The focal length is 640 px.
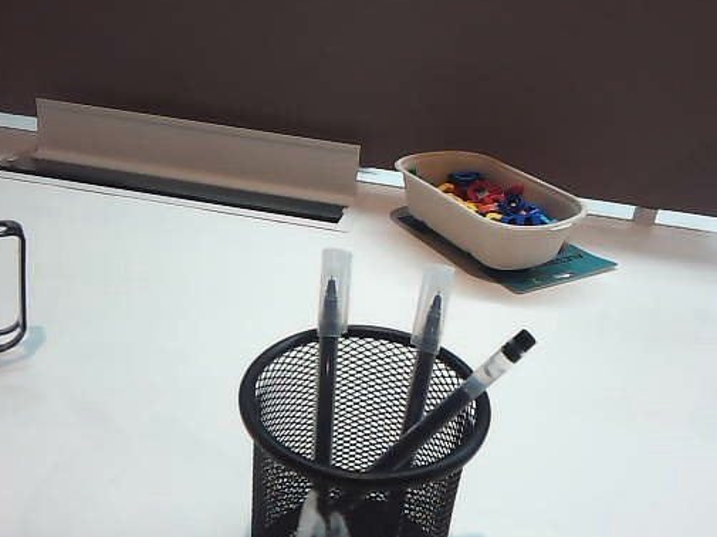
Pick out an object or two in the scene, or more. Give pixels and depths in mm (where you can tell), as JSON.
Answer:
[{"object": "leaning pen", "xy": [483, 378], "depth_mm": 229}, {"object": "pen container", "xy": [364, 472]}]

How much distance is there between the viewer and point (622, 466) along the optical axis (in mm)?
350

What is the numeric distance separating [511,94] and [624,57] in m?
0.11

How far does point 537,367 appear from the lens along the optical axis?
43.2 centimetres

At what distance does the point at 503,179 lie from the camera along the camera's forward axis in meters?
0.63

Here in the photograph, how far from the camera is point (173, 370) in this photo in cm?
39.7

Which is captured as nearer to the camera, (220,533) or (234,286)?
(220,533)

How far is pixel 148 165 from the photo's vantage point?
738 mm

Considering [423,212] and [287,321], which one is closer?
[287,321]

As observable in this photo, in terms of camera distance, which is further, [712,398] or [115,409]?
[712,398]

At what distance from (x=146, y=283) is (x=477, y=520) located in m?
0.30

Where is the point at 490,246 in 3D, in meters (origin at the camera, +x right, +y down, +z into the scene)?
(0.109, -0.018, 0.528)

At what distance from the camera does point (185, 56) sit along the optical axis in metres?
0.72

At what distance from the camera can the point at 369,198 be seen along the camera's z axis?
706 millimetres

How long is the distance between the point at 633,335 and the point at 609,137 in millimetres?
265

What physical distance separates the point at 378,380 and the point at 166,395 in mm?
156

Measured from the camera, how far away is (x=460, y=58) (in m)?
0.66

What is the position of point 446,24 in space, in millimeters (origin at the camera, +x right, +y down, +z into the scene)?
(88, -243, 649)
